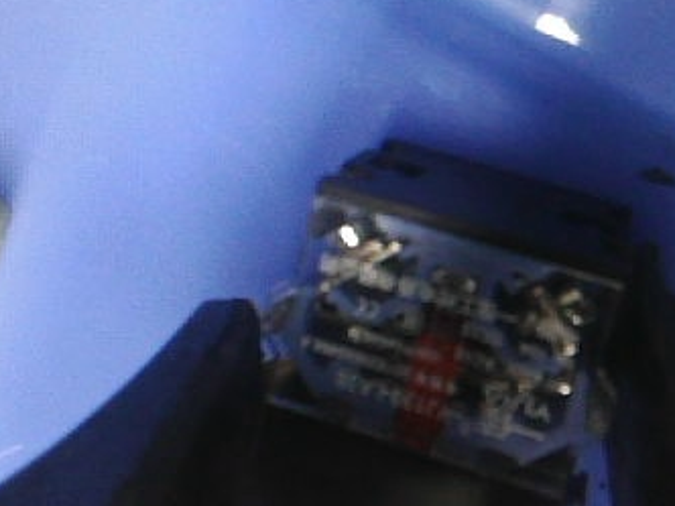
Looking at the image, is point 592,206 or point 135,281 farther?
point 135,281

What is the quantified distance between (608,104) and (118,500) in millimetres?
68

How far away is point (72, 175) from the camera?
0.144 metres

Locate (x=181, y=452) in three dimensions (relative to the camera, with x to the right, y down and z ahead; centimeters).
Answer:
(-1.3, 1.7, 9.3)

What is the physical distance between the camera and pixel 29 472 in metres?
0.086

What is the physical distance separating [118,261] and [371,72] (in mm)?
48

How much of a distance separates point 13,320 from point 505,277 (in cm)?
8.4

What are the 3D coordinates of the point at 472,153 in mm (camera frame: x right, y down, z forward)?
(17, -12, 125)

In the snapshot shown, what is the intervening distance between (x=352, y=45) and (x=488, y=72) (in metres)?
0.018

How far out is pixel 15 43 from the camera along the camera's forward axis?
138mm

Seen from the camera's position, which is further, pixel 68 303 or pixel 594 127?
pixel 68 303

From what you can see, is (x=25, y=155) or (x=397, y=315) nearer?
(x=397, y=315)

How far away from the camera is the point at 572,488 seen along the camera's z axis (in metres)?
0.115

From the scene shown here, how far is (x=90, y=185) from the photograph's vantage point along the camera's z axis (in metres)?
0.144

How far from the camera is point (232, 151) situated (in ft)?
0.445

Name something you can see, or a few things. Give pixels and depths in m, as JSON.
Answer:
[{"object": "button", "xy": [448, 342], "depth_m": 0.107}]

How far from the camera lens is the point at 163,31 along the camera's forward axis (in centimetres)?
13.2

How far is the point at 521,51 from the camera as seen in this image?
4.53 inches
